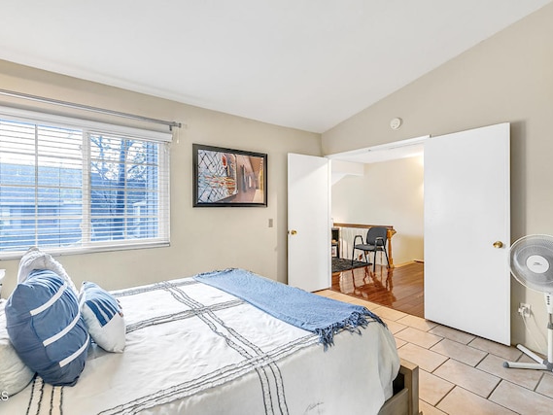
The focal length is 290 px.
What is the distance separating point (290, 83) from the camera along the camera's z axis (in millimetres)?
3015

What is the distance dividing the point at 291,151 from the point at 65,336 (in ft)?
11.2

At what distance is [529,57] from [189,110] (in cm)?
315

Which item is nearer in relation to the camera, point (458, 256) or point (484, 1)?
point (484, 1)

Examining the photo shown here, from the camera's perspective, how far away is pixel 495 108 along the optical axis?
8.61 ft

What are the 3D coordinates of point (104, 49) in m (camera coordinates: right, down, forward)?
(-1.32, -1.22, 2.24)

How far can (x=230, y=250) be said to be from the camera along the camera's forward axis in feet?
11.4

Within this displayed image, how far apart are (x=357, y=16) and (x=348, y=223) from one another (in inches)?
236

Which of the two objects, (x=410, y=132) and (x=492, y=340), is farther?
(x=410, y=132)

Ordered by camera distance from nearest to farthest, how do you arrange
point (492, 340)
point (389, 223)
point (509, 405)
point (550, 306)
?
point (509, 405), point (550, 306), point (492, 340), point (389, 223)

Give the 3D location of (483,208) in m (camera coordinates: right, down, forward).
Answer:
(1.88, 0.01, 2.62)

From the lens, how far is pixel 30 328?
0.95 meters

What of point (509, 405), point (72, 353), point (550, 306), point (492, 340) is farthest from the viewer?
point (492, 340)

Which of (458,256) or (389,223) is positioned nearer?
(458,256)

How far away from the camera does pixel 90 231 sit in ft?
8.61

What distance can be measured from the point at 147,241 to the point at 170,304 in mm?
1332

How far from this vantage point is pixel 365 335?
4.79 feet

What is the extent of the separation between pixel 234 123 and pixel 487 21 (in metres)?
2.58

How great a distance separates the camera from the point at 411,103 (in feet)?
10.6

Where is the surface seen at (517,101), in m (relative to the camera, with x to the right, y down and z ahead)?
(2.07, -0.91, 2.49)

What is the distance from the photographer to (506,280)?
8.16 ft

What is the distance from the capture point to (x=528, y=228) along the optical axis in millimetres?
2474

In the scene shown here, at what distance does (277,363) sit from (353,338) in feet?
1.47
